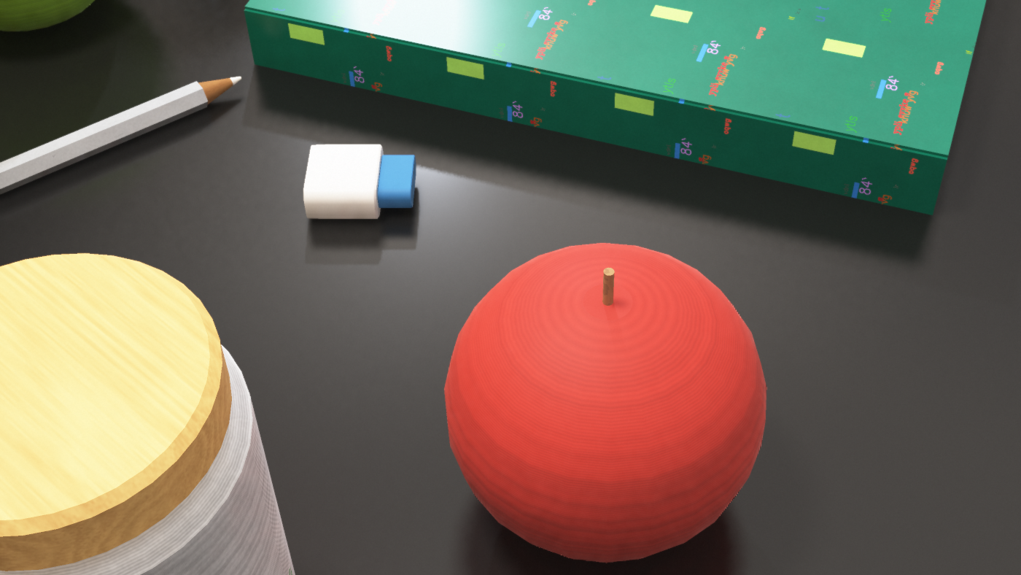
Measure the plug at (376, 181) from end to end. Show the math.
Real span: about 3.4 cm
Edge pixels: (305, 181), (415, 181)
Span in the image = 415 - 305 = 110 px
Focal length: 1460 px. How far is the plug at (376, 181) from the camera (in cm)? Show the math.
Depth = focal length * real span / span in the image = 1460 * 3.4 / 110 = 45.1 cm
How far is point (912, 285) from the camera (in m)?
0.439
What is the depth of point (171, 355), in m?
0.276
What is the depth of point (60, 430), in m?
0.265
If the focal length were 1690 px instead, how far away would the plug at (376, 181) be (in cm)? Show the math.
Depth = focal length * real span / span in the image = 1690 * 3.4 / 110 = 52.2 cm
